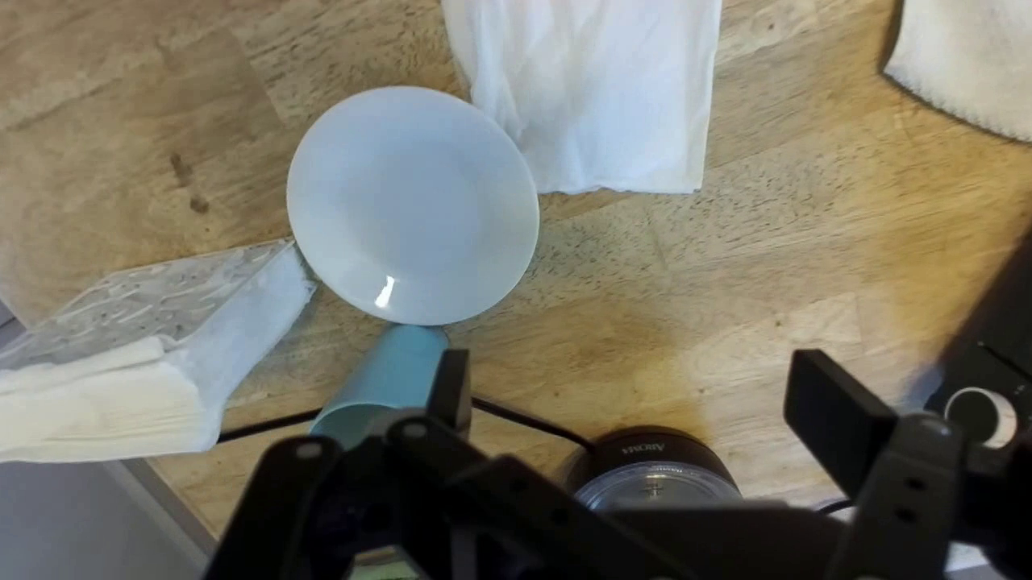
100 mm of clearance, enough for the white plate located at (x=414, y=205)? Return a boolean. False
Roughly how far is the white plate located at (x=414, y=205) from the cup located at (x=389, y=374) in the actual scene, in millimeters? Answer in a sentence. My estimate is 118 mm.
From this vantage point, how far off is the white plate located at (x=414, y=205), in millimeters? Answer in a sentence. The white plate located at (x=414, y=205) sits about 402 mm away.
